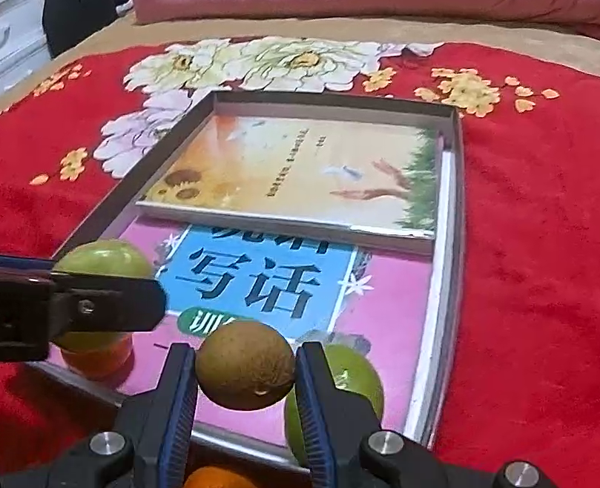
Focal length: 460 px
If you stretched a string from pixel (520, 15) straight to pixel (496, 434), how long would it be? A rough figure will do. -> 0.65 metres
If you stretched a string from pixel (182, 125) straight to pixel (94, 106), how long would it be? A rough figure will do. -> 0.17 metres
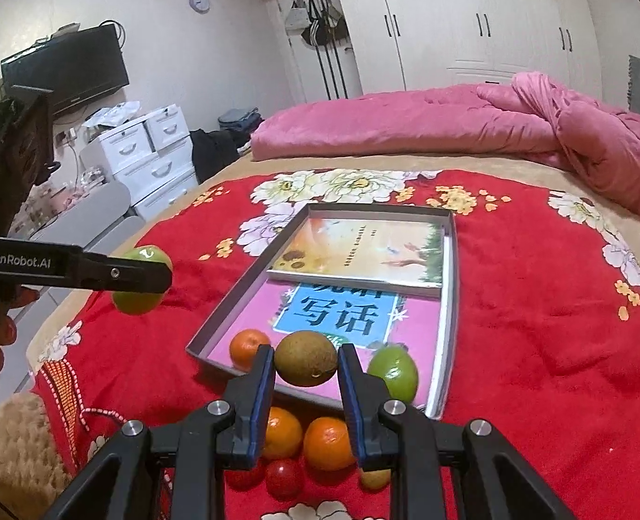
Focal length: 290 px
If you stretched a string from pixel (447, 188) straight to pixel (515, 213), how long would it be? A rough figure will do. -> 0.13 metres
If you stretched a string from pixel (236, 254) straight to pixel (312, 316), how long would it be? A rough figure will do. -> 0.17 metres
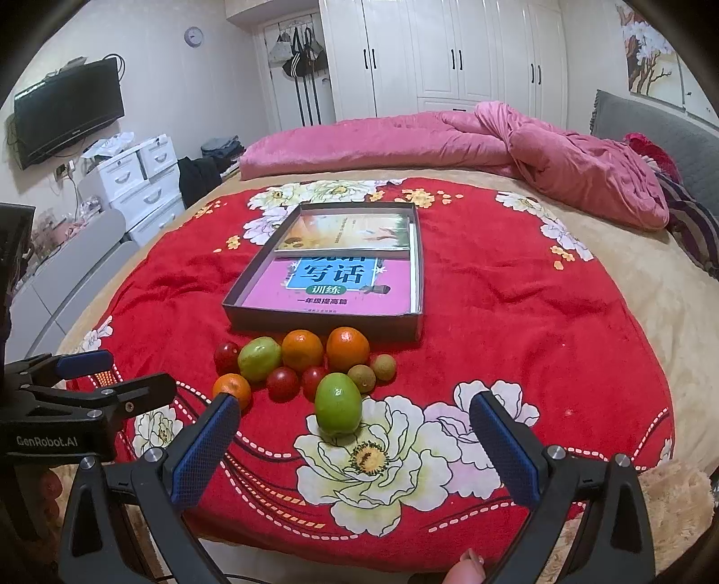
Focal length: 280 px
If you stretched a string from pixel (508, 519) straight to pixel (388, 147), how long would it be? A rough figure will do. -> 0.89 metres
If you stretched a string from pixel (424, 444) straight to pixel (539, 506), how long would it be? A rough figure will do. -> 0.16 metres
